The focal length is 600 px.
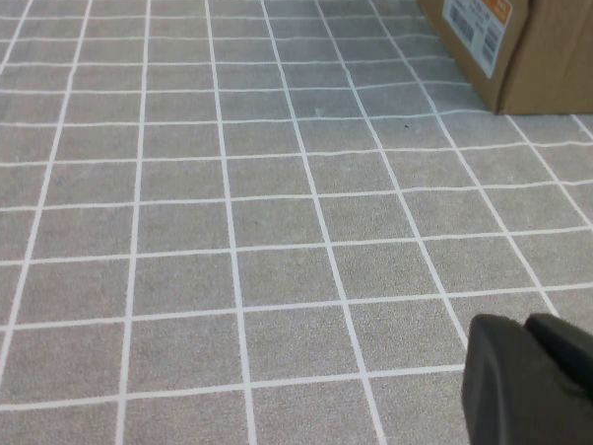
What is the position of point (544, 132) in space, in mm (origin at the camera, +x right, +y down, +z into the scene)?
(162, -59, 399)

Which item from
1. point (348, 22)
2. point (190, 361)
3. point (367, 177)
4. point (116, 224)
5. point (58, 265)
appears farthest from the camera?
point (348, 22)

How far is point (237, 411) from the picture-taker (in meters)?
0.230

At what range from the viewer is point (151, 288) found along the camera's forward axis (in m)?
0.275

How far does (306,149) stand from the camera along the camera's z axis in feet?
1.208

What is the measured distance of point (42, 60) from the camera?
0.430 metres

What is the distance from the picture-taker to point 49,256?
287mm

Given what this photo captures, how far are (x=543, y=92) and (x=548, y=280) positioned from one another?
158mm

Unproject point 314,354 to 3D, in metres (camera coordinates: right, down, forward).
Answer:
(0.008, 0.056, 0.253)

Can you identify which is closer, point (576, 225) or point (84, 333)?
point (84, 333)

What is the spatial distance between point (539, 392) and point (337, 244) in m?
0.222

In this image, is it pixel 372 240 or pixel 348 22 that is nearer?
pixel 372 240

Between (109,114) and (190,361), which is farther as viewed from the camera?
(109,114)

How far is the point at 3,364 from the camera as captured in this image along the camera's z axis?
0.240 m

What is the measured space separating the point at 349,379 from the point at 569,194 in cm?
18.9

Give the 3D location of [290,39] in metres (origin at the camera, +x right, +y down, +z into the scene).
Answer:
(-0.005, -0.145, 0.480)

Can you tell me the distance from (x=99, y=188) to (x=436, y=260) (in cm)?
18.3

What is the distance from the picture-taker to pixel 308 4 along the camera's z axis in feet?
1.757

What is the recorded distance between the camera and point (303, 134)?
1.247ft

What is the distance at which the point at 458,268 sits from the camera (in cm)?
29.7

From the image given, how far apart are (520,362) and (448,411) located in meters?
0.156

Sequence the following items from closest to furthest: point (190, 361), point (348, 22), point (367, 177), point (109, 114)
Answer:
point (190, 361) < point (367, 177) < point (109, 114) < point (348, 22)

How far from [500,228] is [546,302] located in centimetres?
5.2
